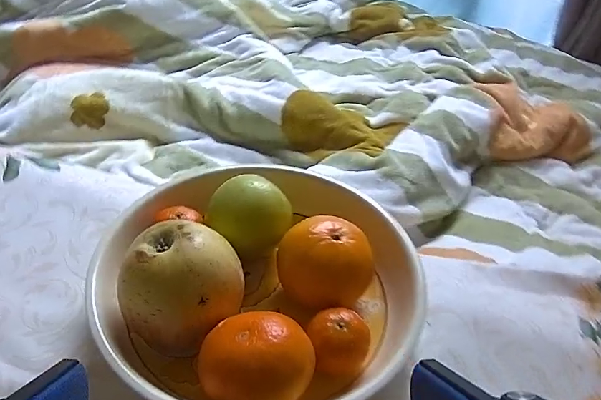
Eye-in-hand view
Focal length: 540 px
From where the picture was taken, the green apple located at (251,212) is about 316 mm away.
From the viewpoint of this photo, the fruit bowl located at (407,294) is 298 mm away.
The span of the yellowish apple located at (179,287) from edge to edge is 72 mm.
